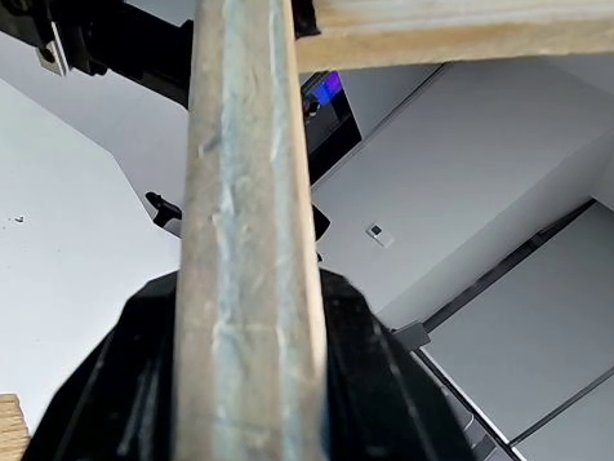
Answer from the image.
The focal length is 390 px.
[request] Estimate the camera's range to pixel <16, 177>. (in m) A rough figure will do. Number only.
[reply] 0.48
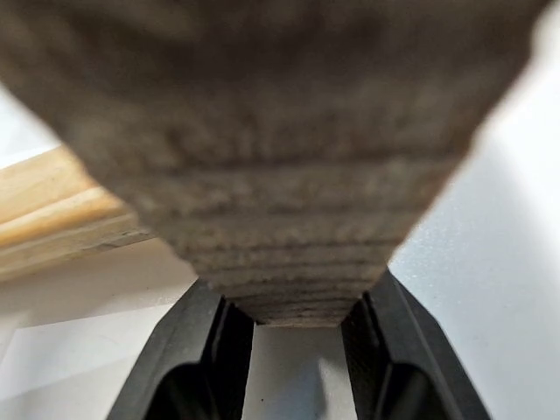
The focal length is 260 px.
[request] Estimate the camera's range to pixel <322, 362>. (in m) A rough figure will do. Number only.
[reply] 0.09
